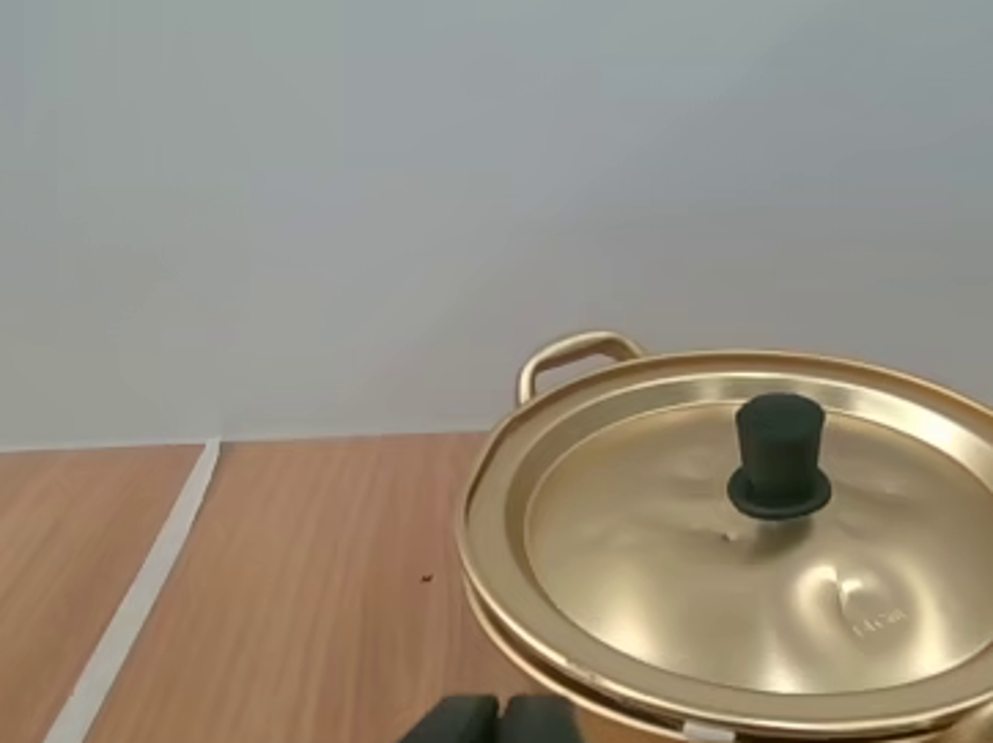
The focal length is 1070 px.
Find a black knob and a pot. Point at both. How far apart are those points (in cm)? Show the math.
Black knob: at (780, 483), depth ≈ 27.6 cm
Pot: at (805, 579), depth ≈ 26.2 cm
Gap in the image plane ≈ 2.4 cm
Depth gap = 27.6 - 26.2 = 1.4 cm
Straight-line distance = √(gap in the image plane² + depth gap²) = √(2.4² + 1.4²) = 2.8 cm
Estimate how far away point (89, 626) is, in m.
0.375
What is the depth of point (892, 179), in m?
0.448
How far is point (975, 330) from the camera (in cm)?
48.7
